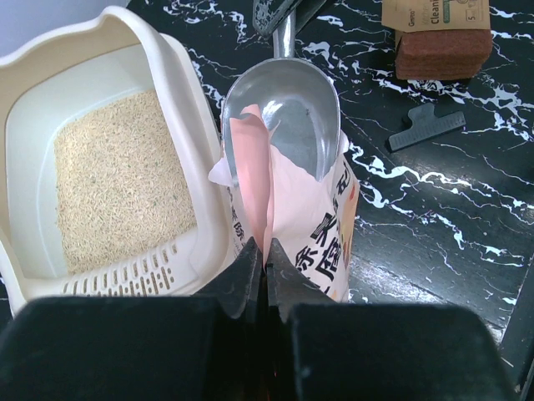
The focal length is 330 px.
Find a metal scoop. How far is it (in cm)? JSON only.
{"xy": [294, 93], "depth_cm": 20.5}
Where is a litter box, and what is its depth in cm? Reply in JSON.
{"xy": [78, 67], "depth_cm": 43.6}
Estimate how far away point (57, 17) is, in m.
0.477
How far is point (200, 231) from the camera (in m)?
0.326
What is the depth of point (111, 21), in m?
0.361
